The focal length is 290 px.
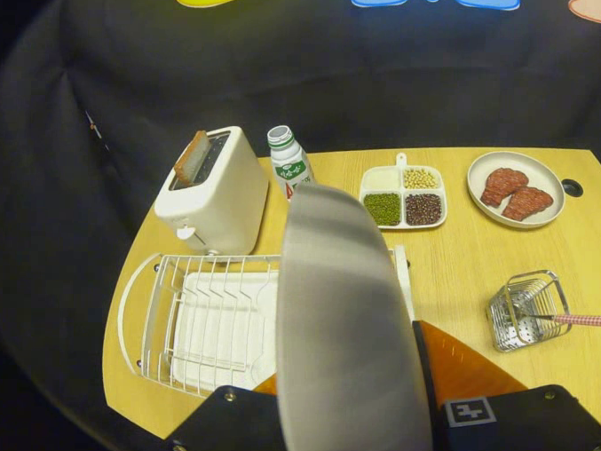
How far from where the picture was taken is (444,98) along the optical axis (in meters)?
0.532

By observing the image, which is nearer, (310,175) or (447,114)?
(310,175)

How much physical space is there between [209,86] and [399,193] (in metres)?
0.529

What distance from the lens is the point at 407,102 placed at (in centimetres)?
56.6

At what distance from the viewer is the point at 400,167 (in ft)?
1.800

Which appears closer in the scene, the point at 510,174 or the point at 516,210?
the point at 516,210

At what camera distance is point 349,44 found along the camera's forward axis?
47.9cm

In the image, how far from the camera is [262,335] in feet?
1.361

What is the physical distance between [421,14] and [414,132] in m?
0.332

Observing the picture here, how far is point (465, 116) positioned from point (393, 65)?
8.94 inches

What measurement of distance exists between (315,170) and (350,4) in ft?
1.361

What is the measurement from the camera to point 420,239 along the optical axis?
451 mm

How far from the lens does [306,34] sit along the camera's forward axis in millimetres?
473

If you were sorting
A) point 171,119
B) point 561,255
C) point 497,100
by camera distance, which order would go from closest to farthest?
point 561,255 → point 497,100 → point 171,119

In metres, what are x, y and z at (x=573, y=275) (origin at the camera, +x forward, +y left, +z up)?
(0.305, -0.423, -0.104)

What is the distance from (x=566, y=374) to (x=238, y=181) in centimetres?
61.9

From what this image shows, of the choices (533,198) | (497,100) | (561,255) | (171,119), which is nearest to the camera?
(561,255)

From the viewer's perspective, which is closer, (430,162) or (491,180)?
(491,180)

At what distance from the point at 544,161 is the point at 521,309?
0.444m

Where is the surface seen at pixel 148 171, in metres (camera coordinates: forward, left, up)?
(0.877, 0.533, 0.189)

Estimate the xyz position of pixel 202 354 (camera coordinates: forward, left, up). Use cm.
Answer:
(41.5, 17.8, -23.5)

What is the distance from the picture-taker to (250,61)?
1.780ft

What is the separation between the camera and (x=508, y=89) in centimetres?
45.8
